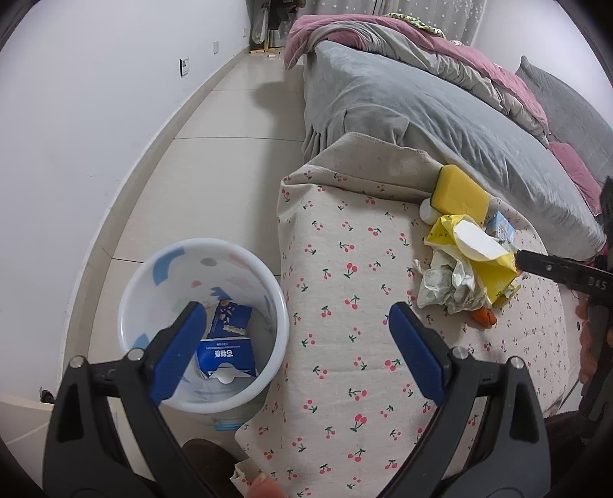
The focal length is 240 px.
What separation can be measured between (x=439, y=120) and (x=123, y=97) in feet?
2.577

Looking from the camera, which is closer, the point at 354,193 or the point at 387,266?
the point at 387,266

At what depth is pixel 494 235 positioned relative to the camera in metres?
0.242

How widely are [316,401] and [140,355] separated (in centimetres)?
16.1

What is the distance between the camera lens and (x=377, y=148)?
251 mm

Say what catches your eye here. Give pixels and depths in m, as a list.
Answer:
- white bin (133, 290): 0.213 m
- grey blanket (440, 110): 0.256 m
- tiled floor (214, 172): 0.749 m

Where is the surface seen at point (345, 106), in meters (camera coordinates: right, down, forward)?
(0.067, -0.185, 0.284)

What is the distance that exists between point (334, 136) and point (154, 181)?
0.683m

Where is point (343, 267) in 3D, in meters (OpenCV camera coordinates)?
(0.050, 0.028, 0.245)

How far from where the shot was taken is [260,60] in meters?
1.661

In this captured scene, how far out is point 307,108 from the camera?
803mm

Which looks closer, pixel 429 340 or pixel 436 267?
pixel 429 340

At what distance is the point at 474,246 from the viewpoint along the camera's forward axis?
0.187 m

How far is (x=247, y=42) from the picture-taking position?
1725mm

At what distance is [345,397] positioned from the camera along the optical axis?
171 millimetres

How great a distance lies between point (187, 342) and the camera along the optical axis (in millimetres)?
85

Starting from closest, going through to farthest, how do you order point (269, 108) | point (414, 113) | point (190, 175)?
point (414, 113) → point (190, 175) → point (269, 108)

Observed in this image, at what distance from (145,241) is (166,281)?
0.413 metres
